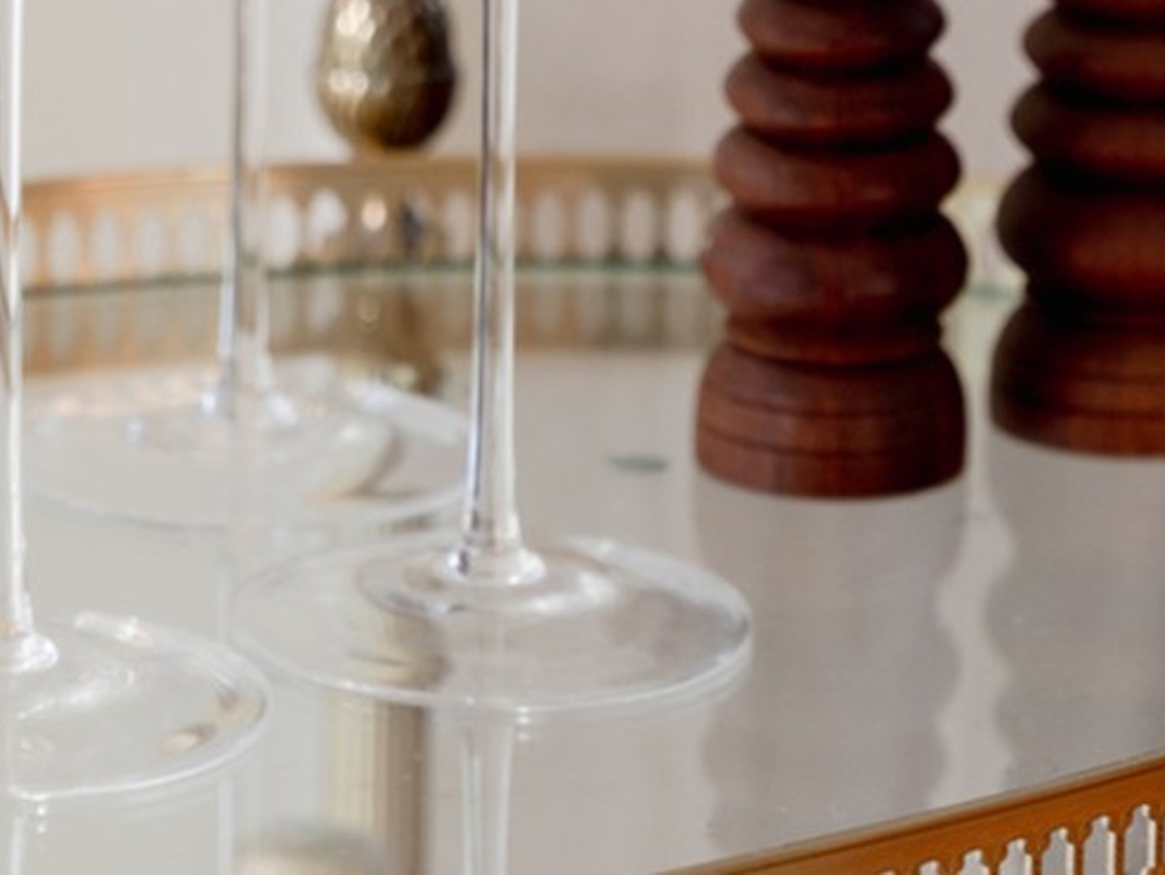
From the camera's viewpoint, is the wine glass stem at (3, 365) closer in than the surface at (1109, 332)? Yes.
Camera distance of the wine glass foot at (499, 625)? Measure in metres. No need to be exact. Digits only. 0.88
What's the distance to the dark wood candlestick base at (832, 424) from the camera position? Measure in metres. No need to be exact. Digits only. 0.95
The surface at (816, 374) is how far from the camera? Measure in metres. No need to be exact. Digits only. 0.95
